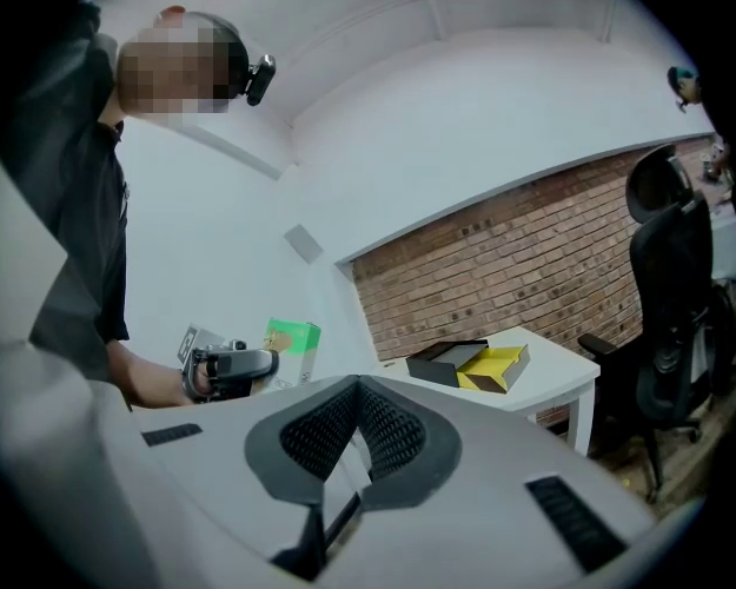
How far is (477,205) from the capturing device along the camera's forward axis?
847mm

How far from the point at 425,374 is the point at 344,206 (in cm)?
100.0

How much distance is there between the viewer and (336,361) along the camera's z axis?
0.937m

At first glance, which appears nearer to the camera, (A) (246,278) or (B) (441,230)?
(A) (246,278)

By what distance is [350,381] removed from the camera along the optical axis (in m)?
0.102

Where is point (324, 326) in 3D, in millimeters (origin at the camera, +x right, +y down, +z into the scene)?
(-247, 184, 981)

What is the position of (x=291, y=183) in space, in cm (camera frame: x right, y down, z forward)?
(-52.0, -76.1, 103.4)

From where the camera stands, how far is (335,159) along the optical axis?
1.068m

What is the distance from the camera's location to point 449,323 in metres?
0.919

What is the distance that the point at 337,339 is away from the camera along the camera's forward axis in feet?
3.119

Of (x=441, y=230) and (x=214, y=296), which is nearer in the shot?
(x=214, y=296)

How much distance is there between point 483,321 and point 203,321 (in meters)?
1.245

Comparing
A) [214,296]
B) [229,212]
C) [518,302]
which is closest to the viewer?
[214,296]

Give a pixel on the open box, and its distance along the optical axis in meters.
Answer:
[473, 364], 0.564 meters

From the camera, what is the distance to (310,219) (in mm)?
1028

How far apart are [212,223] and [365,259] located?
0.874 metres

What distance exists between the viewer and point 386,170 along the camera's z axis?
0.915 metres

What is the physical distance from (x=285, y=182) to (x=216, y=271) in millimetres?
831
